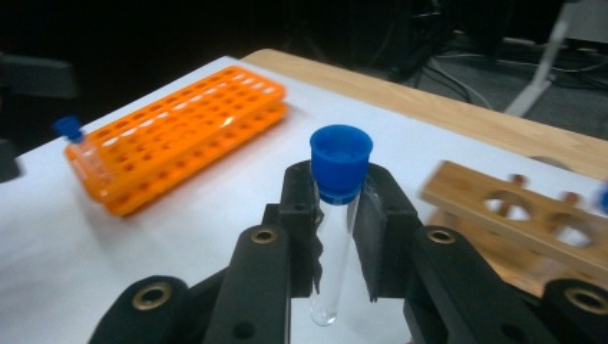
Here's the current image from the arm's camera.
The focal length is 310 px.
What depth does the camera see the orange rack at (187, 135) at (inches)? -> 13.7 in
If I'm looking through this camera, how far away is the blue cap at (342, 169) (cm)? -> 6.9 cm
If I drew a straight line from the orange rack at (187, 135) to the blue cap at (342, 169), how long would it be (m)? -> 0.313 m
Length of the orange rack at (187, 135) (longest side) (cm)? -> 24.2 cm
